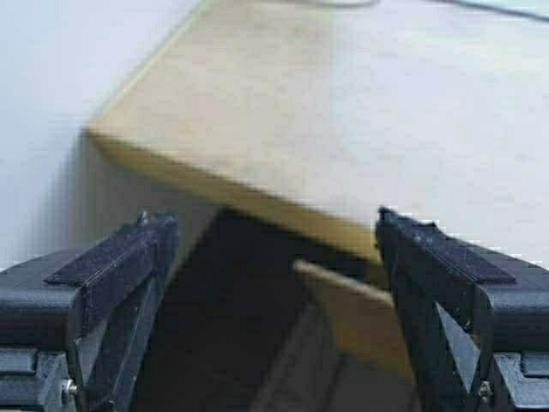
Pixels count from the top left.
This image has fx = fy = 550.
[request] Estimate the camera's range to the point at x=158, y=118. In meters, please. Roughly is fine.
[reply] 0.83m from the camera.
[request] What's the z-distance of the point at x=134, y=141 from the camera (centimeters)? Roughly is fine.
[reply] Its depth is about 81cm.
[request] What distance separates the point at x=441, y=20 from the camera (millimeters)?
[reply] The depth is 901mm.
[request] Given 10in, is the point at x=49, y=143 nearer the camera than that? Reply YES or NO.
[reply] NO
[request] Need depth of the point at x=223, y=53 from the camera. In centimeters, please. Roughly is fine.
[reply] Its depth is about 91cm.
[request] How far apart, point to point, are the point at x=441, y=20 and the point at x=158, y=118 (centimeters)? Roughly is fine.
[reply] About 47cm apart.
